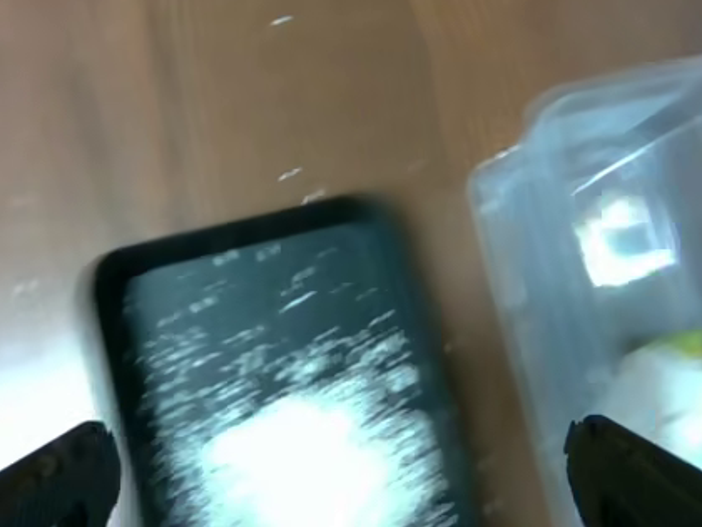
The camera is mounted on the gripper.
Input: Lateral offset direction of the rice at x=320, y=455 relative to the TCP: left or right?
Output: It's left for the rice at x=320, y=455.
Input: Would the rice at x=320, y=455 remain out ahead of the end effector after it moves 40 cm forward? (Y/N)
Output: N.
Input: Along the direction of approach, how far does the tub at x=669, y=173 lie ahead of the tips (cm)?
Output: Still 28.1 cm.
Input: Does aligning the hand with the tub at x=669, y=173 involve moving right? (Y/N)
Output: Y.
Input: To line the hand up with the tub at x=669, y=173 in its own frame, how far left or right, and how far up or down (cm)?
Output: You'd move 22.3 cm right and 3.7 cm down.
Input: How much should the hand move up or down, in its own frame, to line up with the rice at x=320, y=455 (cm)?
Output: It's 18.8 cm down.
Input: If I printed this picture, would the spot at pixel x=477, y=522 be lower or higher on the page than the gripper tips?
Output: The spot at pixel x=477, y=522 is lower in the picture.
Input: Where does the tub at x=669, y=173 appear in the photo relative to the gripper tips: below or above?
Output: In the photo, the tub at x=669, y=173 is above the gripper tips.
